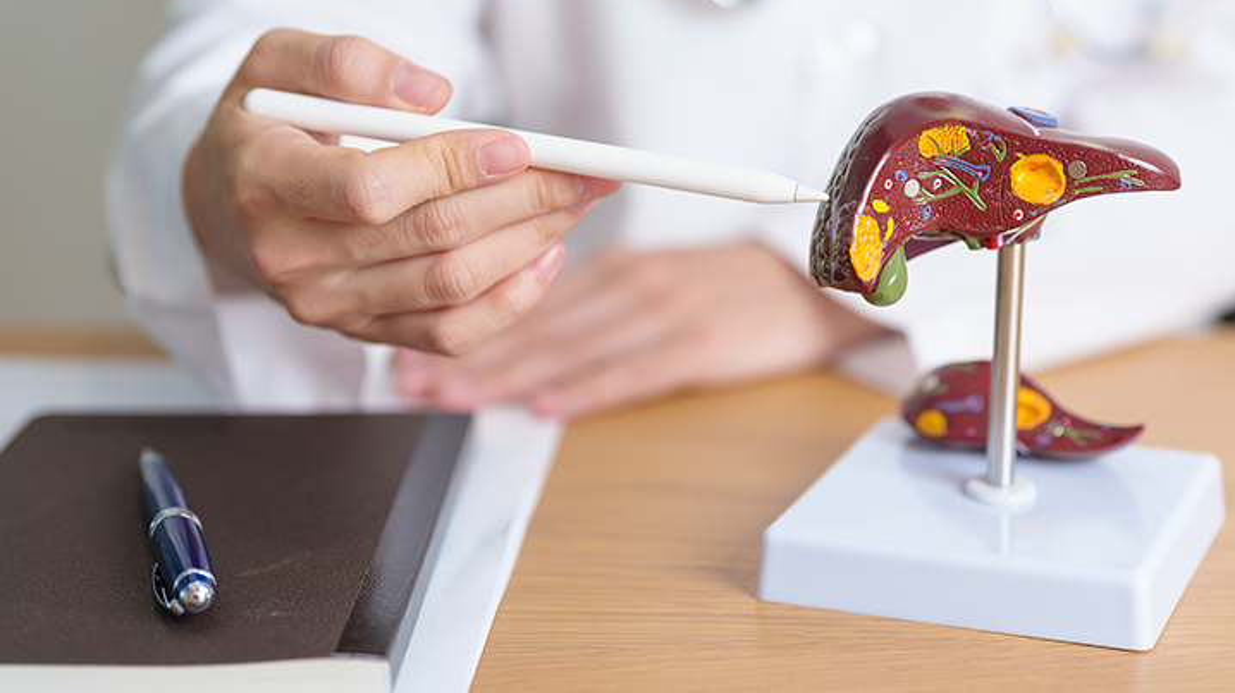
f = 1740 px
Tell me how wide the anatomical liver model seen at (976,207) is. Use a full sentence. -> The width of the anatomical liver model seen at (976,207) is 0.101 meters.
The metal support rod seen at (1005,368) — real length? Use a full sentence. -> Physically, the metal support rod seen at (1005,368) is about 0.070 meters in length.
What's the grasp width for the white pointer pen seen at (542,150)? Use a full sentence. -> The true width of the white pointer pen seen at (542,150) is 0.009 meters.
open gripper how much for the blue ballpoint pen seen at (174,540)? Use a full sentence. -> The span of the blue ballpoint pen seen at (174,540) from edge to edge is 0.013 meters.
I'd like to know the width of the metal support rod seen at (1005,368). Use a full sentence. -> The breadth of the metal support rod seen at (1005,368) is about 0.008 meters.
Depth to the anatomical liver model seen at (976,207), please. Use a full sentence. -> The distance from the camera to the anatomical liver model seen at (976,207) is 0.468 meters.
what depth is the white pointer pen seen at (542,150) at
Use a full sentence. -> The camera sees the white pointer pen seen at (542,150) at a depth of 0.495 meters.
